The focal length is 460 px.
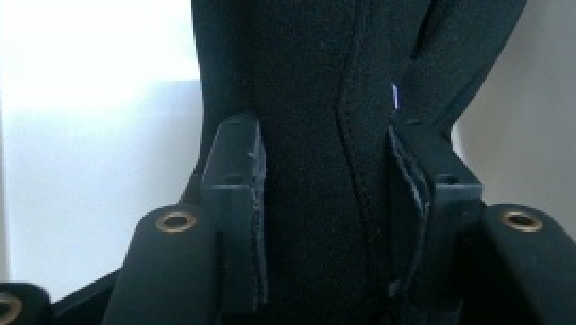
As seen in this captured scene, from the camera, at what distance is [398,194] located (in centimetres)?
8.9

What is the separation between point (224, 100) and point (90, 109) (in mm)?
87

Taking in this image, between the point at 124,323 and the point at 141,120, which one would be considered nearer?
the point at 124,323

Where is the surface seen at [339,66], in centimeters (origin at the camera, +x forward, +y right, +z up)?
(9.3, 1.0, 1.9)

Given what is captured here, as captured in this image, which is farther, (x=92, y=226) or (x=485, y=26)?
(x=92, y=226)

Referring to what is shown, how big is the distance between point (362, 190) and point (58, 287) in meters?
0.121

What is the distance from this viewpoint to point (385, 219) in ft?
0.298

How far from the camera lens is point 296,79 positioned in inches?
3.76

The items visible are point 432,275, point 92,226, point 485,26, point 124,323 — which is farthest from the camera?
point 92,226

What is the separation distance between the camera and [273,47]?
96 mm

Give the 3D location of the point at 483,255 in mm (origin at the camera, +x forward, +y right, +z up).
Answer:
(70, 30, -14)

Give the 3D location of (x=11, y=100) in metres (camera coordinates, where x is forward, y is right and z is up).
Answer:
(0.167, -0.100, 0.022)

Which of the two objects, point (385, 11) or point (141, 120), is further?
point (141, 120)

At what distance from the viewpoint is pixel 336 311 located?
8.9cm

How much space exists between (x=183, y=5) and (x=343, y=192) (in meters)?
0.128

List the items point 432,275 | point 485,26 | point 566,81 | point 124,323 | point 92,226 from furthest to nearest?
point 92,226, point 566,81, point 485,26, point 432,275, point 124,323

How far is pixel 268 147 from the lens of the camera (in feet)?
0.318

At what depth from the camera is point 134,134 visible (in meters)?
0.172

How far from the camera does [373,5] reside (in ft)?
0.304

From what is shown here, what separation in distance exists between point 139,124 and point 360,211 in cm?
11.1

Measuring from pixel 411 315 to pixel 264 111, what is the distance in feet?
0.164

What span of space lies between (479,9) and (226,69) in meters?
0.057

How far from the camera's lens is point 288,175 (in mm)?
95
